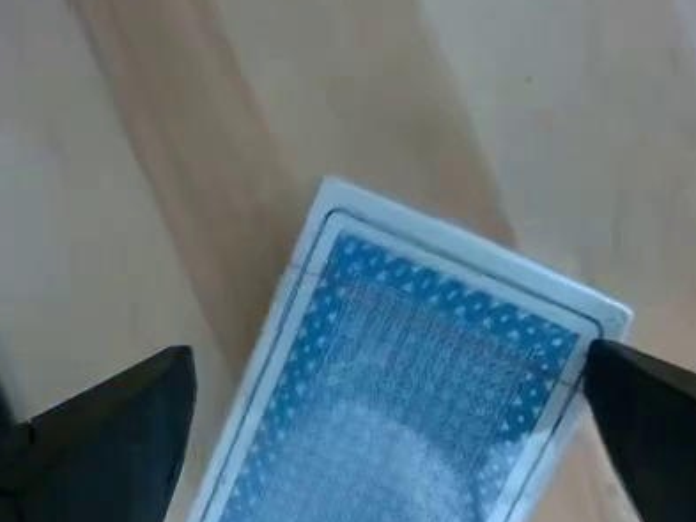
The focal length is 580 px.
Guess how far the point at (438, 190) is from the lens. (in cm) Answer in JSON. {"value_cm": 12.8}
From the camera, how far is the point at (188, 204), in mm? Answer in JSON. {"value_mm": 139}
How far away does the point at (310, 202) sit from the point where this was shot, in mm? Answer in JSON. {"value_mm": 133}
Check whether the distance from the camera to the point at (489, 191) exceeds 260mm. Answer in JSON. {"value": false}
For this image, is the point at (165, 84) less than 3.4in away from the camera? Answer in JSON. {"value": false}
